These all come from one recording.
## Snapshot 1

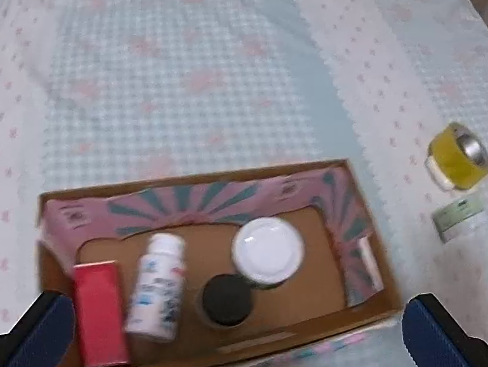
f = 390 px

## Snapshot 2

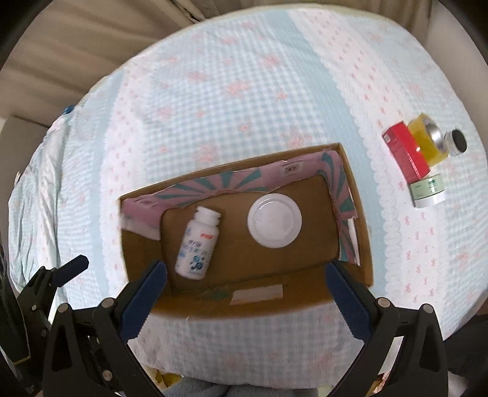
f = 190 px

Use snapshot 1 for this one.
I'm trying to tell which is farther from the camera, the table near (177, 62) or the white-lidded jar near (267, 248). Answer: Of the table near (177, 62) and the white-lidded jar near (267, 248), the one sitting further away is the table.
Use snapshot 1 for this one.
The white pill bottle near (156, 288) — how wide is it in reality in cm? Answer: The real width of the white pill bottle near (156, 288) is roughly 5 cm.
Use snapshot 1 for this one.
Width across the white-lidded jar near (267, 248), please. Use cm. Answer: The white-lidded jar near (267, 248) is approximately 7 cm in width.
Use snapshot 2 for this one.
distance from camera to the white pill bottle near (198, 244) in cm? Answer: The scene depth at the white pill bottle near (198, 244) is 25 cm.
